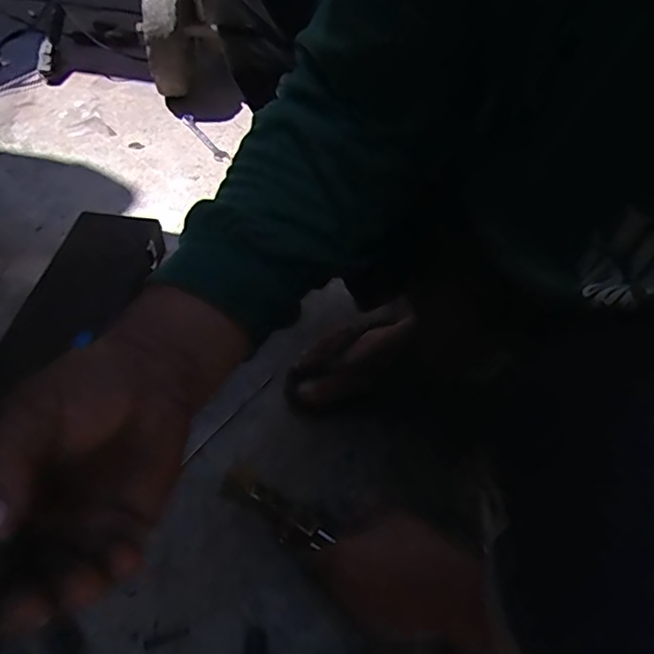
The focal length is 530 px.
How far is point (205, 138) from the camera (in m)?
0.959
